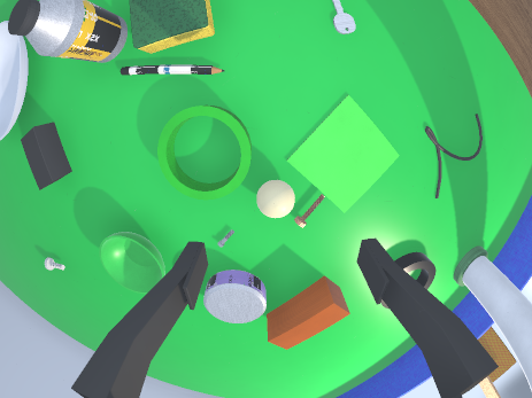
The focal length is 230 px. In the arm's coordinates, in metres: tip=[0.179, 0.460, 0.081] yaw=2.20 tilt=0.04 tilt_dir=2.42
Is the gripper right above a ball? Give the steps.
Ball: pixel (275, 199)
Going straight down, the gripper lands at: (276, 202)
Error right in the image ≈ -0.001 m
Error up in the image ≈ 0.004 m
Image right, in the arm's axes = (cos(yaw), sin(yaw)) = (cos(2.20), sin(2.20)) = (-0.589, 0.808)
Image up, in the arm's axes = (-sin(yaw), cos(yaw)) = (-0.808, -0.589)
Move = error right × image right + error up × image up = -0.001 × (-0.589, 0.808) + 0.004 × (-0.808, -0.589) = (-0.003, -0.003) m
New position = tip + move = (0.179, 0.460) + (-0.003, -0.003) = (0.176, 0.457) m
Distance to move = √((-0.003)² + (-0.003)²) = 0.004 m
Lined up (within 0.02 m)? 0.004 < 0.02, so yes
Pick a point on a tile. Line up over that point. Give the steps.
Tile: pixel (344, 155)
Going straight down, the gripper lands at: (276, 202)
Error right in the image ≈ 0.078 m
Error up in the image ≈ 0.037 m
Image right, in the arm's axes = (cos(yaw), sin(yaw)) = (cos(2.20), sin(2.20)) = (-0.589, 0.808)
Image up, in the arm's axes = (-sin(yaw), cos(yaw)) = (-0.808, -0.589)
Move = error right × image right + error up × image up = 0.078 × (-0.589, 0.808) + 0.037 × (-0.808, -0.589) = (-0.076, 0.041) m
New position = tip + move = (0.179, 0.460) + (-0.076, 0.041) = (0.103, 0.501) m
Distance to move = √((-0.076)² + 0.041²) = 0.086 m
Lined up to begin with (within 0.02 m)? 0.086 ≥ 0.02, so no
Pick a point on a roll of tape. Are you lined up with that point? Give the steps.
Roll of tape: pixel (183, 178)
Going straight down, the gripper lands at: (276, 202)
Error right in the image ≈ -0.096 m
Error up in the image ≈ 0.017 m
Image right, in the arm's axes = (cos(yaw), sin(yaw)) = (cos(2.20), sin(2.20)) = (-0.589, 0.808)
Image up, in the arm's axes = (-sin(yaw), cos(yaw)) = (-0.808, -0.589)
Move = error right × image right + error up × image up = -0.096 × (-0.589, 0.808) + 0.017 × (-0.808, -0.589) = (0.043, -0.088) m
New position = tip + move = (0.179, 0.460) + (0.043, -0.088) = (0.222, 0.372) m
Distance to move = √(0.043² + (-0.088)²) = 0.098 m
Lined up (within 0.02 m)? 0.098 ≥ 0.02, so no
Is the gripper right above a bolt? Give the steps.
Bolt: pixel (308, 212)
Going straight down, the gripper lands at: (276, 202)
Error right in the image ≈ 0.039 m
Error up in the image ≈ -0.027 m
Image right, in the arm's axes = (cos(yaw), sin(yaw)) = (cos(2.20), sin(2.20)) = (-0.589, 0.808)
Image up, in the arm's axes = (-sin(yaw), cos(yaw)) = (-0.808, -0.589)
Move = error right × image right + error up × image up = 0.039 × (-0.589, 0.808) + (-0.027) × (-0.808, -0.589) = (-0.001, 0.047) m
New position = tip + move = (0.179, 0.460) + (-0.001, 0.047) = (0.178, 0.507) m
Distance to move = √((-0.001)² + 0.047²) = 0.047 m
Lined up (within 0.02 m)? 0.047 ≥ 0.02, so no
